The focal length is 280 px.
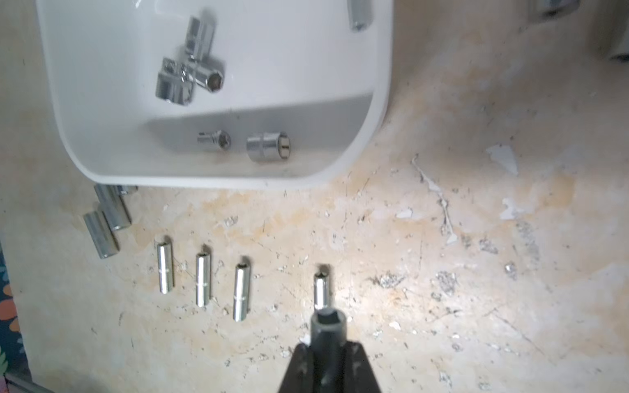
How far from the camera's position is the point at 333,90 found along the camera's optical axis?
186 millimetres

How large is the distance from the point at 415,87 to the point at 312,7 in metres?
0.084

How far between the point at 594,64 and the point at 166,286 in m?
0.350

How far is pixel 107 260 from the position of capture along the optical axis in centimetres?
32.2

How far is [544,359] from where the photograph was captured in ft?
0.534

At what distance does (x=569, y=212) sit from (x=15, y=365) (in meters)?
0.739

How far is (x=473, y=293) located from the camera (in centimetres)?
17.3

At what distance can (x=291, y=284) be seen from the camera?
0.739ft

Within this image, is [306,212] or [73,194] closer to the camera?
[306,212]

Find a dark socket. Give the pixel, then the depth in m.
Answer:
[326,330], 0.079 m

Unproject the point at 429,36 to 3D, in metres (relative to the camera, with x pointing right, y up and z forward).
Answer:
(0.068, 0.087, 0.162)

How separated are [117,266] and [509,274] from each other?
0.374 metres

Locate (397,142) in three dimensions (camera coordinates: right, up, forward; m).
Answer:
(0.053, 0.032, 0.178)

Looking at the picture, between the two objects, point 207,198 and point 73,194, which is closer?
point 207,198

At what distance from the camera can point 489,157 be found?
0.159m

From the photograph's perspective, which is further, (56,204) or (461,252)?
(56,204)

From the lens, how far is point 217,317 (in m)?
0.265

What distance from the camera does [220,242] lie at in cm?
24.9
